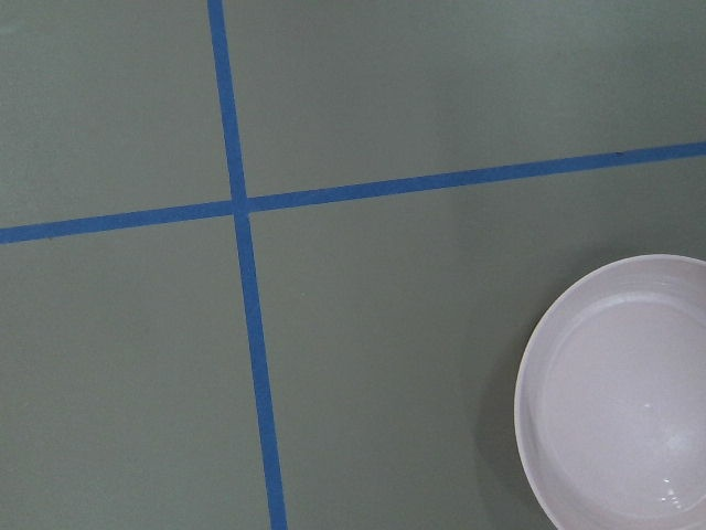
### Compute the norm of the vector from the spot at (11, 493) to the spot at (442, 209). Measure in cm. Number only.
32.5

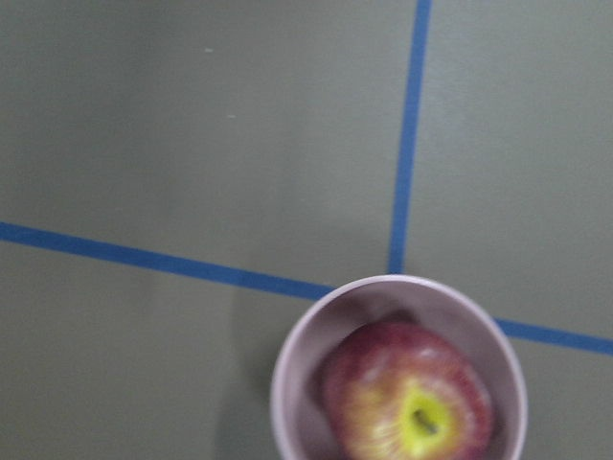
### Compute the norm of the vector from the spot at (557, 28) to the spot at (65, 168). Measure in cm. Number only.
33.7

